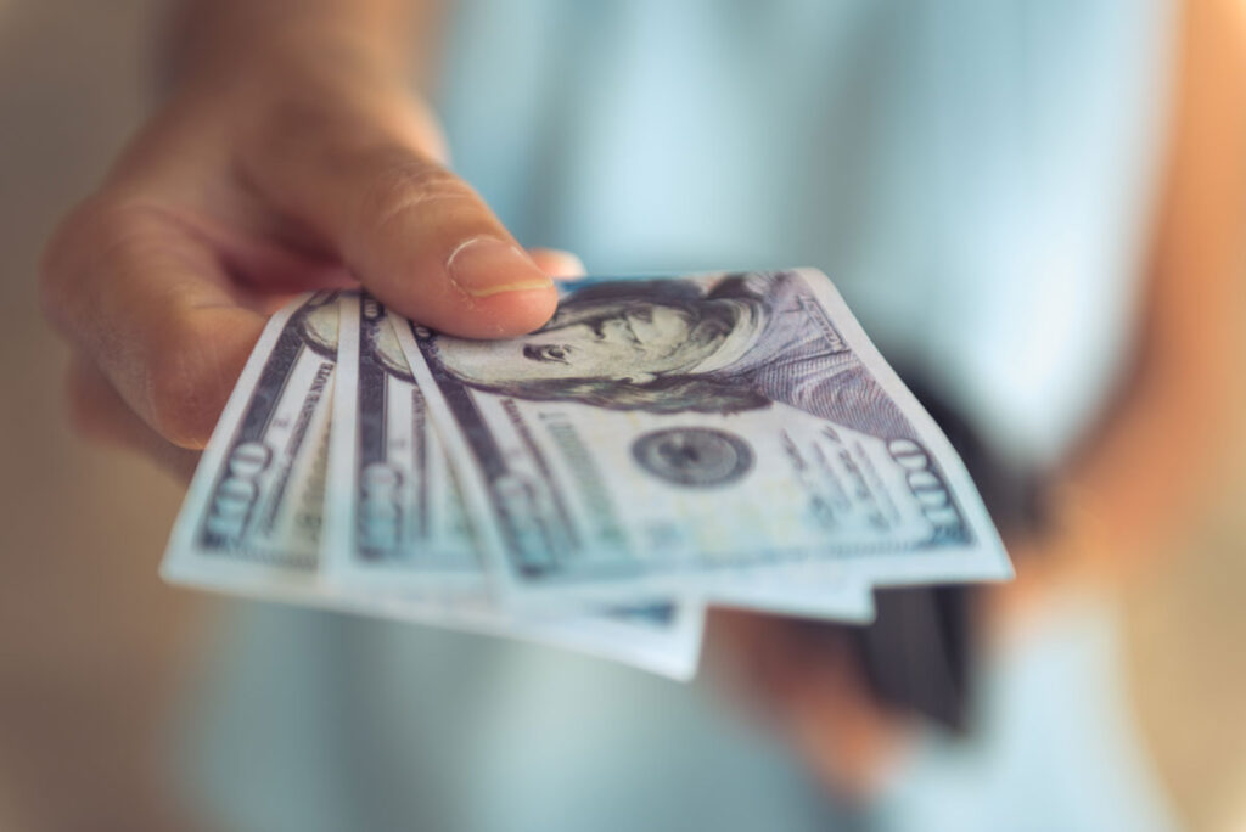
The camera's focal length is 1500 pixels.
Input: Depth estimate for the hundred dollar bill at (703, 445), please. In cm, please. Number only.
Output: 18.3
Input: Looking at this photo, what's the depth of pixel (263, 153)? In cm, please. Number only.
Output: 23.6
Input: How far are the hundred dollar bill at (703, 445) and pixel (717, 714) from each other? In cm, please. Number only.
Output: 10.1
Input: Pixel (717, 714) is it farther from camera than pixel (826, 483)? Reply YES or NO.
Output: YES
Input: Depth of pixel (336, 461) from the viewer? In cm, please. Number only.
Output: 17.6
